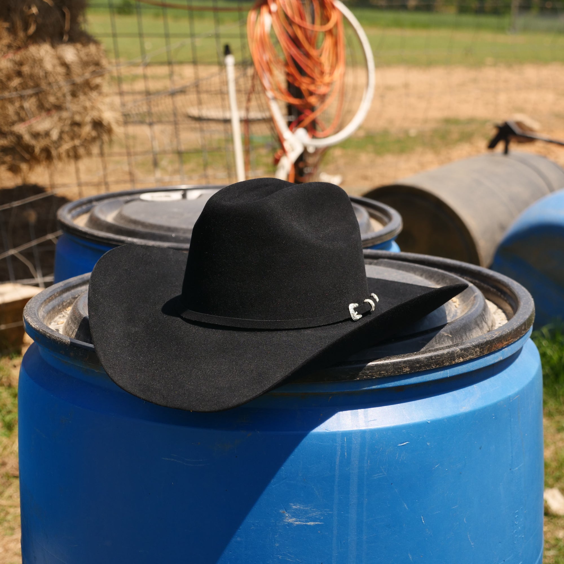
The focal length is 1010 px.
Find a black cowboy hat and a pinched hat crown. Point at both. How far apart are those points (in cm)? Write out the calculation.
Black cowboy hat: pixel (246, 299), depth ~ 109.6 cm
Pinched hat crown: pixel (274, 257), depth ~ 109.3 cm
Difference in the image plane ~ 5.5 cm
Depth difference = 109.6 - 109.3 = 0.3 cm
Distance = sqrt(difference in the image plane**2 + depth difference**2) = sqrt(5.5**2 + 0.3**2) = 5.5 cm
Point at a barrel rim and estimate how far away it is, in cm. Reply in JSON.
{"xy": [343, 371], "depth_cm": 102.5}
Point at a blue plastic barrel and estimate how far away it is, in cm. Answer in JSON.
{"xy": [169, 225], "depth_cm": 155.4}
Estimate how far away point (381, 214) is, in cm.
179.8
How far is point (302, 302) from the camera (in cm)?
109.8
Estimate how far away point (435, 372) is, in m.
1.054
